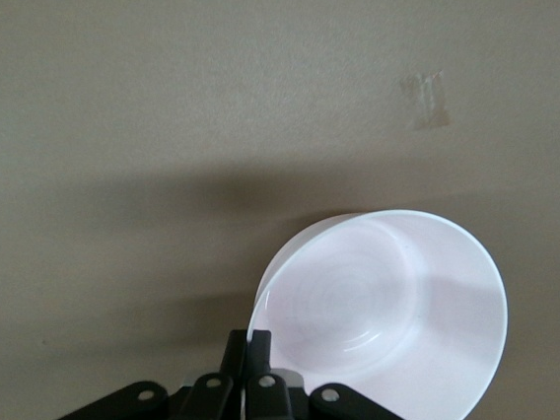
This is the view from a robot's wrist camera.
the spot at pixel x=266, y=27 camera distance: 19.1 cm
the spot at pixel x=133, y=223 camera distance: 20.6 cm
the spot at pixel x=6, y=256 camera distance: 20.6 cm
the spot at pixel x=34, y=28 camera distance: 18.5 cm
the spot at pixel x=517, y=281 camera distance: 22.0 cm
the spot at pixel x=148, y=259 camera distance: 21.0 cm
